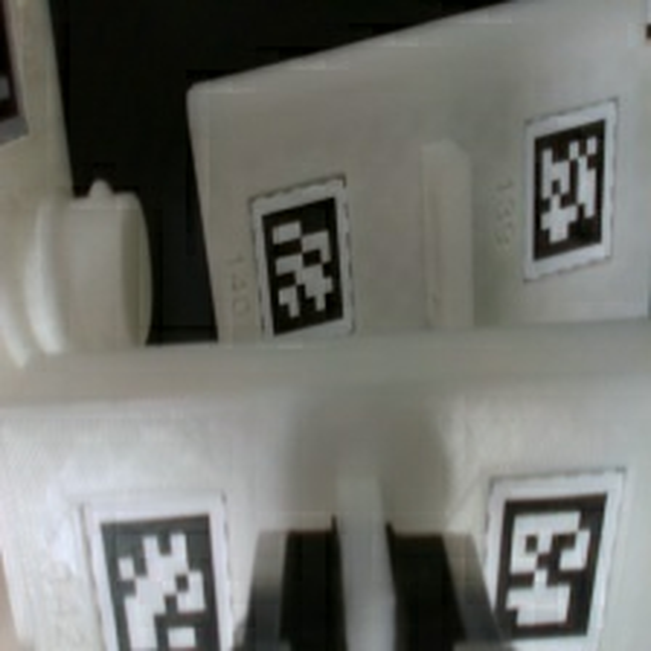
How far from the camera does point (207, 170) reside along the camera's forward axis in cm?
11.8

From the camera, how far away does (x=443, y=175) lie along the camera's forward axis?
0.108m

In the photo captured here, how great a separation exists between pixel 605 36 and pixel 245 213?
9.8cm

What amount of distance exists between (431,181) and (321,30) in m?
0.038

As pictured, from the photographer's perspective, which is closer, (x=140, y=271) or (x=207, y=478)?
(x=207, y=478)

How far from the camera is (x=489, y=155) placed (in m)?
0.123

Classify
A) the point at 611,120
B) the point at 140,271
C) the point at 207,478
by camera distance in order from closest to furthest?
the point at 207,478
the point at 140,271
the point at 611,120

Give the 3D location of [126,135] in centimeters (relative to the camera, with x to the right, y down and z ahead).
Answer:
(-5.6, -2.9, 12.6)

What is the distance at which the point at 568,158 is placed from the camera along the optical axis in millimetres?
125

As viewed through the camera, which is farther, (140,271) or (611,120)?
(611,120)

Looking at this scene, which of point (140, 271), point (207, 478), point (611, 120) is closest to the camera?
point (207, 478)

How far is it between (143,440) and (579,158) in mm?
116

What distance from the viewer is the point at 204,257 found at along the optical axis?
0.442ft

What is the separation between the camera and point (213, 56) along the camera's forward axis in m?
0.124

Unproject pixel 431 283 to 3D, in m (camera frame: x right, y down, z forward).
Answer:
(0.027, -0.006, 0.124)

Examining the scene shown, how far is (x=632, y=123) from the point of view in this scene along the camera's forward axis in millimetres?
125

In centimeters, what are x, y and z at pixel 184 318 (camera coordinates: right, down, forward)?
(-4.4, 0.0, 13.8)

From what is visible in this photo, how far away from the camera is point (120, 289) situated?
3.78 inches

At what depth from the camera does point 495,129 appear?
122 mm

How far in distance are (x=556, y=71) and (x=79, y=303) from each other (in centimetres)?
11.9

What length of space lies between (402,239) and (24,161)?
9.1 cm

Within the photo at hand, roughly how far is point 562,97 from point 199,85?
0.095 m

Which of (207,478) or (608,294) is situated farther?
(608,294)
